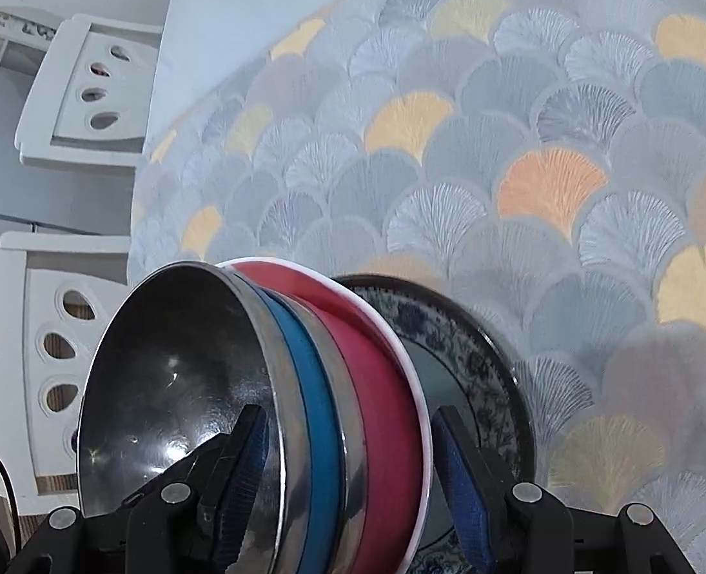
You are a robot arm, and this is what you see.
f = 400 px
I'm trying to tell which is farther from the camera, pixel (58, 246) or pixel (571, 264). pixel (58, 246)
Camera distance of pixel (209, 102)? 33.6cm
Report the depth value at pixel (127, 126). 51.7cm
